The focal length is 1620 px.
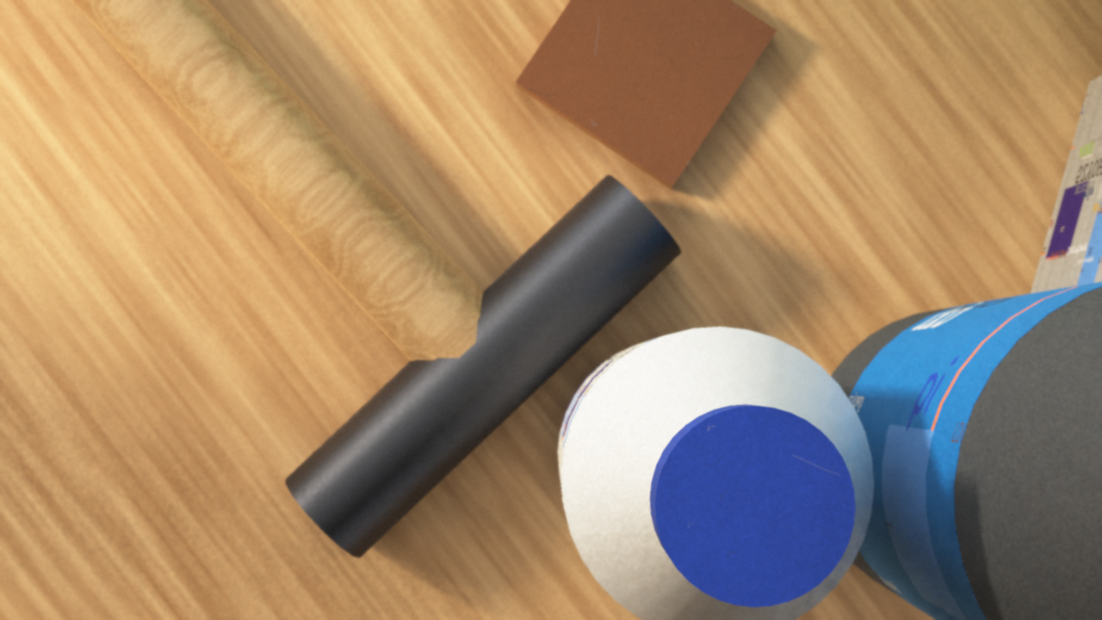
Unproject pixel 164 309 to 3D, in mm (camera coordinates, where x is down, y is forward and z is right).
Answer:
(0, 417, -99)

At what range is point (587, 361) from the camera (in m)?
0.42

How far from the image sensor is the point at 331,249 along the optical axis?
39.5cm

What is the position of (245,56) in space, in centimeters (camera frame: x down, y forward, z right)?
(-6.2, 39.9, -7.5)

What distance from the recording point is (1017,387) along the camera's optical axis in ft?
0.81

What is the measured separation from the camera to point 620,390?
288 millimetres

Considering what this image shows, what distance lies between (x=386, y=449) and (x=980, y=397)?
16.7 cm

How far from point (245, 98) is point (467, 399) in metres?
0.09

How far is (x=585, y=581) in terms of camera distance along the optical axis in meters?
0.41

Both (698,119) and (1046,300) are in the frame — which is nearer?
(1046,300)

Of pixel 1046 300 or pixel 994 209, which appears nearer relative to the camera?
pixel 1046 300

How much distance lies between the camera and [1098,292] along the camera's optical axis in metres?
0.26

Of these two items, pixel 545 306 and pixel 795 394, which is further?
pixel 545 306

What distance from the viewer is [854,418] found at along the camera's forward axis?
29.3 cm

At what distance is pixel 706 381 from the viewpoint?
275 millimetres

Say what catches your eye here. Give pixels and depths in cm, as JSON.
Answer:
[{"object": "hammer", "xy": [391, 269], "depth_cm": 39.2}]

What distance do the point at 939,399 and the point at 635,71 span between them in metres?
0.15
